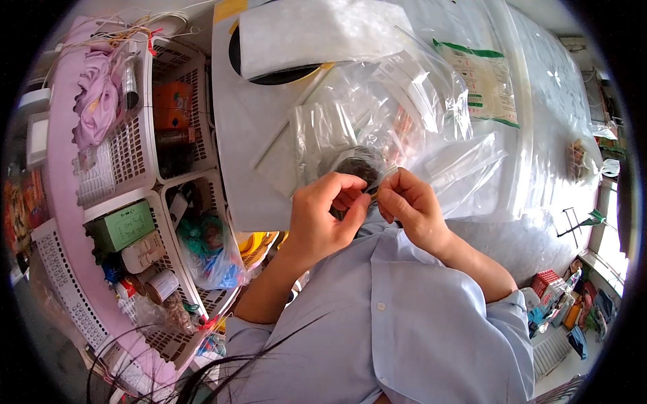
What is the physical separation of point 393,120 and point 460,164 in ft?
0.58

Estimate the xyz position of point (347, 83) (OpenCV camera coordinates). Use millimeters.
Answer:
(48, -213, 309)

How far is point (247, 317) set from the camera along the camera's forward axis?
292 mm

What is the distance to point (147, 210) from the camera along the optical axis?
47.7cm

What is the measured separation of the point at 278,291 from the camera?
0.862 feet

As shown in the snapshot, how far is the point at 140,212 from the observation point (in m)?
0.45

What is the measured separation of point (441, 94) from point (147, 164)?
0.72 metres

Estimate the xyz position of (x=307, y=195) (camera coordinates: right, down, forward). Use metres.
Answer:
(-0.012, -0.012, 0.219)

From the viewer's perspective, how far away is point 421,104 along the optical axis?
0.23m

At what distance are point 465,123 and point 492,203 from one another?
0.797ft

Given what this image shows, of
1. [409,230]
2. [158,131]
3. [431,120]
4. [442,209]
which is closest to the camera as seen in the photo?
[409,230]

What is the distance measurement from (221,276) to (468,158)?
3.035 ft

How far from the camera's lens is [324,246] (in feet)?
0.75

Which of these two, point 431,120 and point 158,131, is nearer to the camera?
point 431,120

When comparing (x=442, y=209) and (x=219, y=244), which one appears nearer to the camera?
(x=442, y=209)

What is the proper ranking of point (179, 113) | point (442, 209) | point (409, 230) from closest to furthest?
point (409, 230) → point (442, 209) → point (179, 113)

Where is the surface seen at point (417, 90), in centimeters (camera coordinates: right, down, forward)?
(13.4, -15.8, 22.6)

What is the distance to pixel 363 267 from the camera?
25.7cm

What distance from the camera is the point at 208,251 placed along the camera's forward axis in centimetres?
78.7

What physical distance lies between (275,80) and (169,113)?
61.0cm

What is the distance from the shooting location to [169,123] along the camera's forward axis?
613 millimetres

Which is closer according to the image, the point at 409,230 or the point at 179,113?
the point at 409,230

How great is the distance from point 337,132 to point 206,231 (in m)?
0.69
